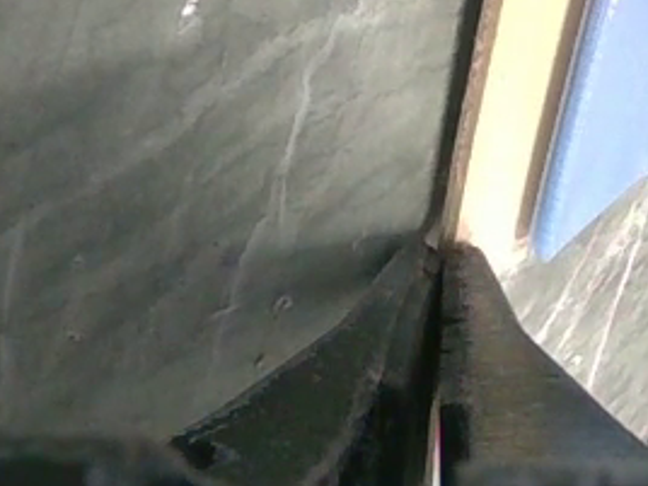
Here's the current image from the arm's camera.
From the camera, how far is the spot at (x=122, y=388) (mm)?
About 120 millimetres.
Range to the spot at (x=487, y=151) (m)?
About 0.14 metres.
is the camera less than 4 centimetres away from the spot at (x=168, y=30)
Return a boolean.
False
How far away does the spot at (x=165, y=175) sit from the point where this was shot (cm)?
About 11 centimetres.
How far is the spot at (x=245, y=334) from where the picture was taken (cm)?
About 13 centimetres.
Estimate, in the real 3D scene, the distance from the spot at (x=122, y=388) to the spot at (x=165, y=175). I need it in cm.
About 3 centimetres.
